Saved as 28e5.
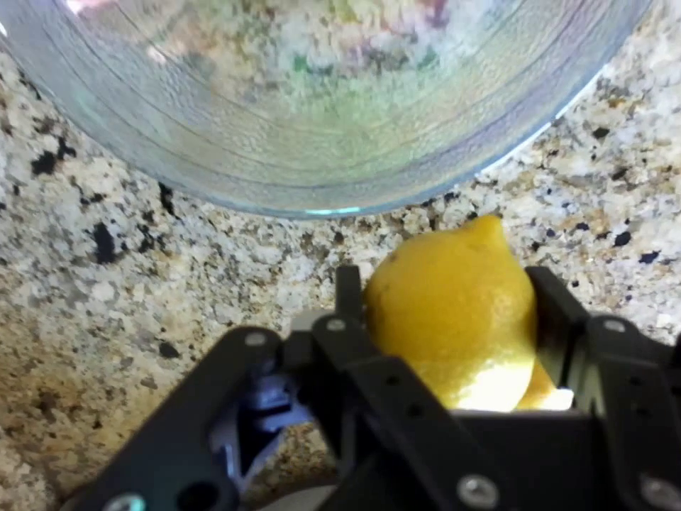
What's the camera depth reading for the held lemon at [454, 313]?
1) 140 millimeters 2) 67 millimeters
1
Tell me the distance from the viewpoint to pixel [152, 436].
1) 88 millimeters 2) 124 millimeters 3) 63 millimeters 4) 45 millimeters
1
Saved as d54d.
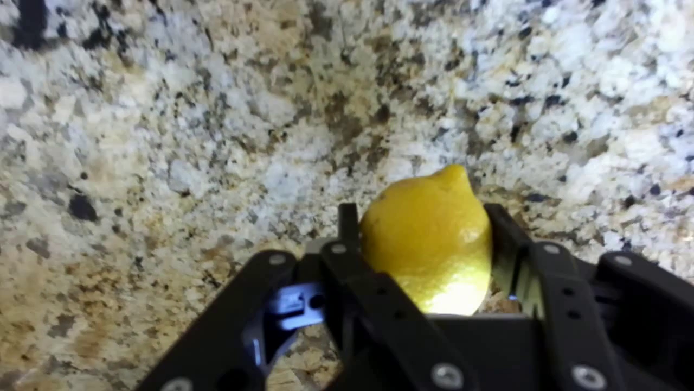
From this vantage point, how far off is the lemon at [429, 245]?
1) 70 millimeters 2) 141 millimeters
2
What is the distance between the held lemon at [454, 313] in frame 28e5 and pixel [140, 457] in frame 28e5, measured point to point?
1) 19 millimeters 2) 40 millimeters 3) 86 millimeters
3
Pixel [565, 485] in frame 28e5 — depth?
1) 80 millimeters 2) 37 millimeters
1
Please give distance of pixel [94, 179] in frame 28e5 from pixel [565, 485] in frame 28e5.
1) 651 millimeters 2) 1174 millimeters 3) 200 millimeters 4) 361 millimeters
4
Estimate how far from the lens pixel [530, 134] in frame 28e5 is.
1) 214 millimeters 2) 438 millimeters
1
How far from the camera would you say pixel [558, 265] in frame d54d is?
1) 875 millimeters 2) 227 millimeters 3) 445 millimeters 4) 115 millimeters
4
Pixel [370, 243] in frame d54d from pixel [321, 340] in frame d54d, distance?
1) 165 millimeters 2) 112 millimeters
2
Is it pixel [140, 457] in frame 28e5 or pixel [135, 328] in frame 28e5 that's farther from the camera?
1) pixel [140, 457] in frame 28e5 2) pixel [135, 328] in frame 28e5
2
